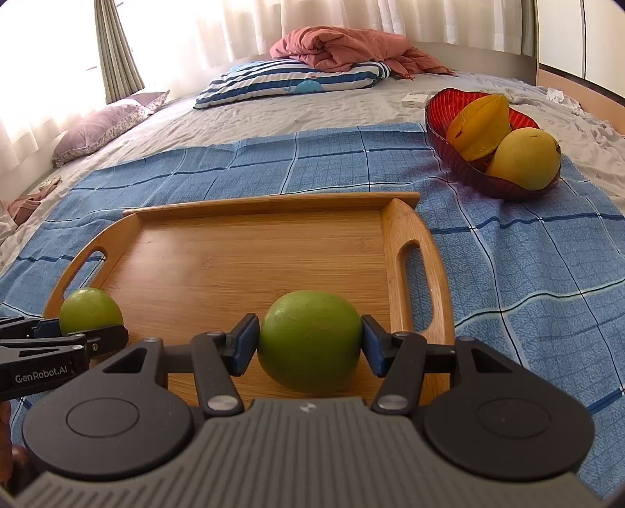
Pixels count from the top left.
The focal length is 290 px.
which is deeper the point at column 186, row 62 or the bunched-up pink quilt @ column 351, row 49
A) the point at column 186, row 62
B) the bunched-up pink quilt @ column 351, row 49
A
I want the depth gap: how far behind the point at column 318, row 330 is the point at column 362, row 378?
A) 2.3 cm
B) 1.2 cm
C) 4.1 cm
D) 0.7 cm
C
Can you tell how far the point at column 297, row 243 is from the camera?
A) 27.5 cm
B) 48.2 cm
A
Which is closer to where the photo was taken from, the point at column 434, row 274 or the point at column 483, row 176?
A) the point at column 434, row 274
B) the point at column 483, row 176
A
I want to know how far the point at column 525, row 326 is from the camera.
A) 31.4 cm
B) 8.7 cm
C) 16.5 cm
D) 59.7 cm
C
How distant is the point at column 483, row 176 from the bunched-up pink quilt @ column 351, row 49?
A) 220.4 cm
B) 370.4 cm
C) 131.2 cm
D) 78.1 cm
D
